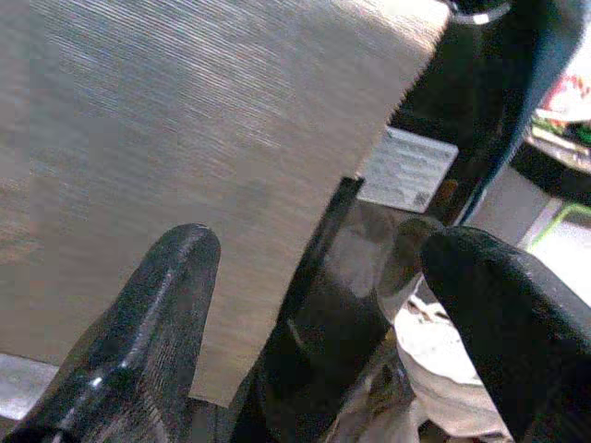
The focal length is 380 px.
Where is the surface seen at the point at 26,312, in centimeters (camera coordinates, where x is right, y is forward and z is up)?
(-19.0, 26.4, -6.8)

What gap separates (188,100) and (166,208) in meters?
0.065

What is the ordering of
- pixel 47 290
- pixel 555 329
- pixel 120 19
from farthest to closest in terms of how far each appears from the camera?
pixel 47 290 → pixel 120 19 → pixel 555 329

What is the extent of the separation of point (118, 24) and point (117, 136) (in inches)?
2.16

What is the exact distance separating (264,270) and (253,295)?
2.3 centimetres

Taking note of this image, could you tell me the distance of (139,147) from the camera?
204mm

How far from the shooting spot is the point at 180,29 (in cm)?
17.9

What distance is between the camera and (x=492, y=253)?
7.8cm

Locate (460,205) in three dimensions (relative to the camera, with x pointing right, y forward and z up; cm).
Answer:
(11.3, 25.5, 0.8)

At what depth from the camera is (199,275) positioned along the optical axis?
0.085m

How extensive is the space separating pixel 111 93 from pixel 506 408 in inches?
8.12

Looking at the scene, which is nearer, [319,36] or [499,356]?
[499,356]

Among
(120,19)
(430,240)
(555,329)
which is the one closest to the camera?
(555,329)

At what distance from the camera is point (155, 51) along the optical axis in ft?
0.599

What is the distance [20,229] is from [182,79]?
144mm

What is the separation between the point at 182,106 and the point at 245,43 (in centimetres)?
4.5

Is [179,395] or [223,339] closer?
[179,395]

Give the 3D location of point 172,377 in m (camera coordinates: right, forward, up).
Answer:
(-0.022, 0.067, -0.029)

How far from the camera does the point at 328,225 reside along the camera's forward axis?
23.4 centimetres

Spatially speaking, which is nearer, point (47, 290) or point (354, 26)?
point (354, 26)

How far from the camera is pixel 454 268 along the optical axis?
0.293 ft

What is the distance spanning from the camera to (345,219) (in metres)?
0.237

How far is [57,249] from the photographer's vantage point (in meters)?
0.237
